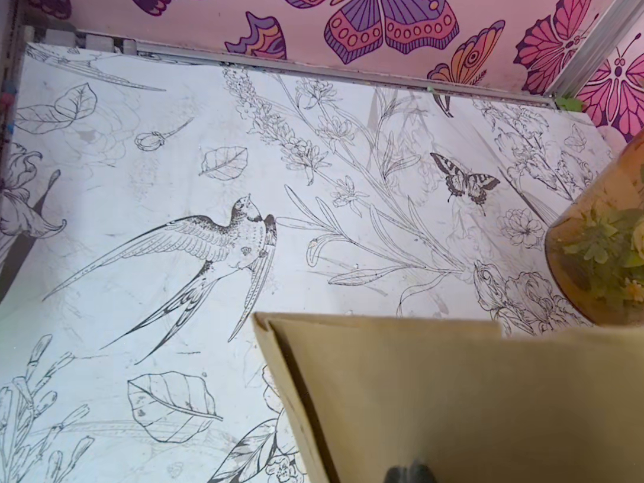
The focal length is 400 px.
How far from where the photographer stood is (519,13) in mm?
528

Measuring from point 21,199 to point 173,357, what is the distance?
15.1 cm

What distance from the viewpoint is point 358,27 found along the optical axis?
0.520 m

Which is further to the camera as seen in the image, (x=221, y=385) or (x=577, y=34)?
(x=577, y=34)

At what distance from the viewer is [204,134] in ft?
1.294

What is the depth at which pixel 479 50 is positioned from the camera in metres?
0.565

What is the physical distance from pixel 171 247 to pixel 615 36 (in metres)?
0.667

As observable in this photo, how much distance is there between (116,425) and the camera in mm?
263

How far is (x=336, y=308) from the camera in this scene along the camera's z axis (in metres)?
0.326

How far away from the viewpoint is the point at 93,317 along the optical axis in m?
0.295

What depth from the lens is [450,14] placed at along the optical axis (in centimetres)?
51.9

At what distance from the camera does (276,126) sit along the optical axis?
1.369ft

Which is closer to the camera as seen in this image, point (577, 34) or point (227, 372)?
point (227, 372)

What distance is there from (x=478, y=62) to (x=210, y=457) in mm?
582

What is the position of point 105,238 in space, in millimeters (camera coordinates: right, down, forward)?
(-148, -1, 325)

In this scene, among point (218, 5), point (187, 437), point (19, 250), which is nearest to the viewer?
point (187, 437)

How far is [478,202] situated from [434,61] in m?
0.251

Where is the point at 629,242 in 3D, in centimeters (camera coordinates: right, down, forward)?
(27.4, 0.0, 30.8)

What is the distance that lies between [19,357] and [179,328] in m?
0.083

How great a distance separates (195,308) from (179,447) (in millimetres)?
87

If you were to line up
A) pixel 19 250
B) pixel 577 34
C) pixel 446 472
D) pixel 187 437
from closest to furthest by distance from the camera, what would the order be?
pixel 446 472 < pixel 187 437 < pixel 19 250 < pixel 577 34

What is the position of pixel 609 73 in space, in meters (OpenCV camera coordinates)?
(0.458, -0.252, 0.568)

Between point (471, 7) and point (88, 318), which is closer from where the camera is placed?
point (88, 318)
